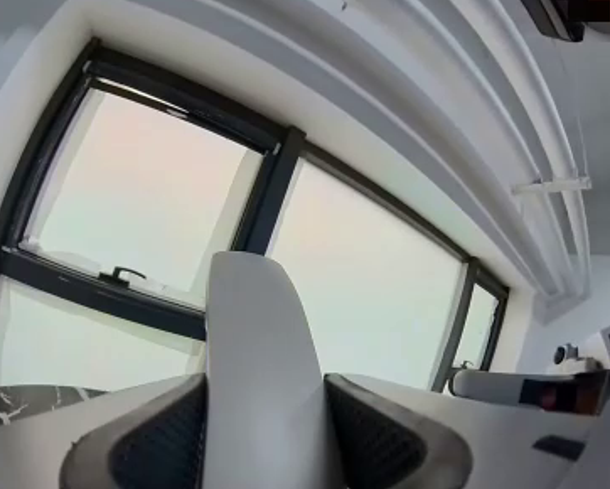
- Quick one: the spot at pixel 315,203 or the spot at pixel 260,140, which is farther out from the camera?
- The spot at pixel 315,203
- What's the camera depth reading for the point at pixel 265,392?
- Around 83 millimetres
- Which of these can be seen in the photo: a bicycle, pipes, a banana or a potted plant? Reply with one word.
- Pipes
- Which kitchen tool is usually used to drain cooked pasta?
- A colander
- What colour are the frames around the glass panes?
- The frames are black.
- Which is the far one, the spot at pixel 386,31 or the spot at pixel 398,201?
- The spot at pixel 398,201
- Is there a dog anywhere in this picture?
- No, there is no dog in the picture.
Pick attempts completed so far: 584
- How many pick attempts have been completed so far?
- 584 pick attempts
